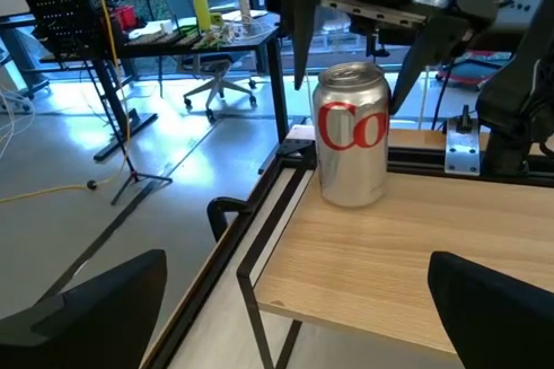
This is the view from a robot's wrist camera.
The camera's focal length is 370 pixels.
Query: would the silver can be more than 1.2 in across
Reply YES or NO.
Result: YES
Query: How long is the silver can, as best you can tell?
Result: 5.0 in
Query: Depth reading at the silver can?
Result: 11.3 in
